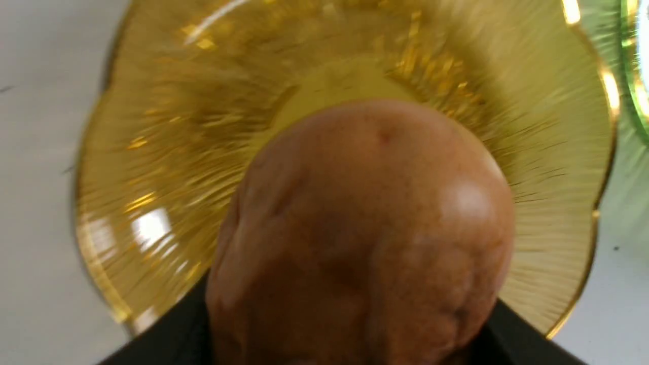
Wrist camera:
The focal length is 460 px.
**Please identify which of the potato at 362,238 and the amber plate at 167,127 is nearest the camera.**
It's the potato.

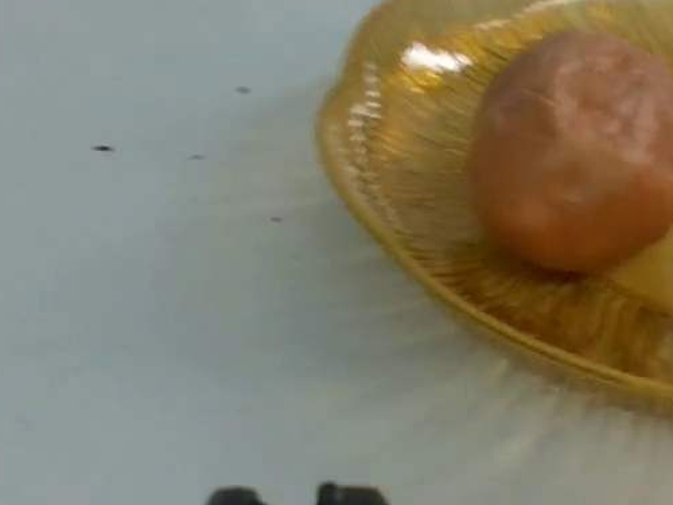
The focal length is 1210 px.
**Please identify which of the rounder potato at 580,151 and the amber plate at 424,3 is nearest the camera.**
It's the rounder potato.

